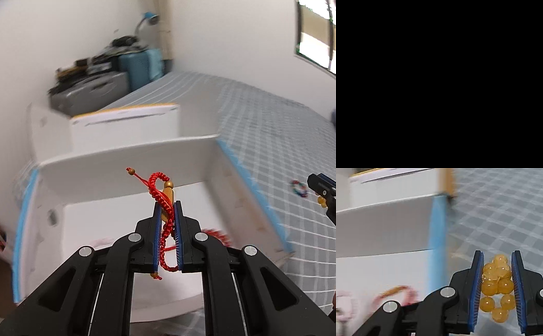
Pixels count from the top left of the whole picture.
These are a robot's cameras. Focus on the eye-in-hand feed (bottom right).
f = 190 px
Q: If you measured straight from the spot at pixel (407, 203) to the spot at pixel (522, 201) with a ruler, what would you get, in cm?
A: 28.5cm
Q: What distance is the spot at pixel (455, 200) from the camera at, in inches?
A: 18.5in
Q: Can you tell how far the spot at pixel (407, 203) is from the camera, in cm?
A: 29.2cm
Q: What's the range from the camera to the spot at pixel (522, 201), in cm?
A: 41.1cm
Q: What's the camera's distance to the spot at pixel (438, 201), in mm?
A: 267mm
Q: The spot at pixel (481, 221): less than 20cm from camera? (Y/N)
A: N
